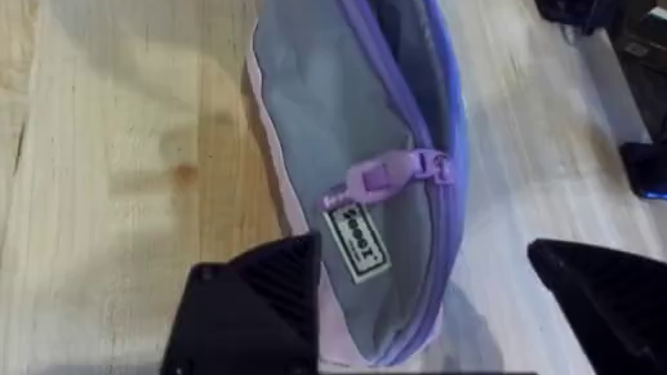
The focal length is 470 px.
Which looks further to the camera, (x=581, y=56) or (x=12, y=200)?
(x=581, y=56)

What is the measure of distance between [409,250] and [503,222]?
0.143 m

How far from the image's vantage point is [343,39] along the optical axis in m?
0.221

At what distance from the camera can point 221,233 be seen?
0.846 ft

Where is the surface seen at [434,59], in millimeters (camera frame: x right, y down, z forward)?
(41, -52, 197)

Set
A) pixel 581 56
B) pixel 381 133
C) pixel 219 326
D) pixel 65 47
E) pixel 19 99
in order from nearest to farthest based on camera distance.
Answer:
pixel 219 326, pixel 381 133, pixel 19 99, pixel 65 47, pixel 581 56

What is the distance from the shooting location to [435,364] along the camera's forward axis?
261 millimetres

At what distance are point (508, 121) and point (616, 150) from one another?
0.096 metres

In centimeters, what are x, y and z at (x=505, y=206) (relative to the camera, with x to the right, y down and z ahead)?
(11.6, 1.3, 32.1)

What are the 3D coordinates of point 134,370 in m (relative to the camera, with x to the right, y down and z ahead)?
(-0.094, 0.087, 0.218)

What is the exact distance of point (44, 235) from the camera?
0.233m

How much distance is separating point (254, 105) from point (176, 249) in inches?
4.13

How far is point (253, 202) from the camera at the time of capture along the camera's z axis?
271 mm

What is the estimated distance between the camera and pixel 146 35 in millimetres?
298

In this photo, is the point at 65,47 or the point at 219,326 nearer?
the point at 219,326

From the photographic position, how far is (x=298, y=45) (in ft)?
0.806

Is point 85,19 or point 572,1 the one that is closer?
point 85,19

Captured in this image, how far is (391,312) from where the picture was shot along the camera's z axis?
0.205 meters

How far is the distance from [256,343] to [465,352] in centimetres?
18.1

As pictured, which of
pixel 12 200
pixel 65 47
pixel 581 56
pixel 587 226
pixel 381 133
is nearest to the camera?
pixel 381 133

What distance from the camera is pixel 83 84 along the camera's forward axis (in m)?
0.273

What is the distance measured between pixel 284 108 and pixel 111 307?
133mm

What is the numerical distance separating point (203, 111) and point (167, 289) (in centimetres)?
11.0
